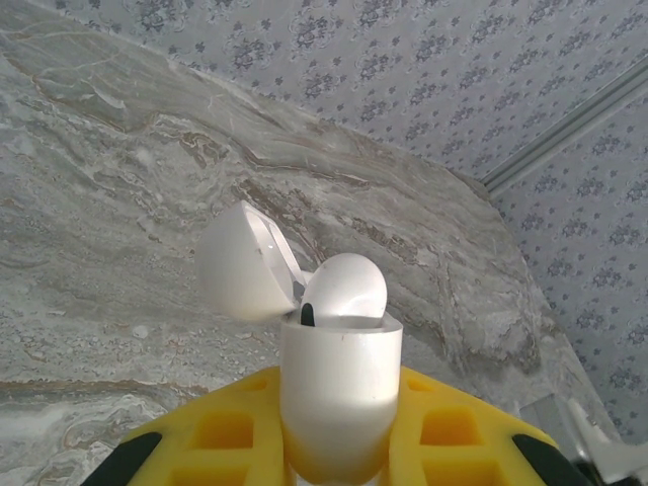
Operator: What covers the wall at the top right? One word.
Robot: Wallpaper
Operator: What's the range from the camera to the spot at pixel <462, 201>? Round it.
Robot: 77 centimeters
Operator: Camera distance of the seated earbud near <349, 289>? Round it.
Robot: 8 centimeters
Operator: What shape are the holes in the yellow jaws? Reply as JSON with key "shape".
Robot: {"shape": "rectangular"}
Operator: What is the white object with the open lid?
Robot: It is a charging case for earbuds.
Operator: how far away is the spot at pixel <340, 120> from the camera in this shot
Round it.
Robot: 65 centimeters
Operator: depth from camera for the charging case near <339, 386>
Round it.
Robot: 7 centimeters
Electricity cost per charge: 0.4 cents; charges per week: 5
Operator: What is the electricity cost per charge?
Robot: 0.4 cents
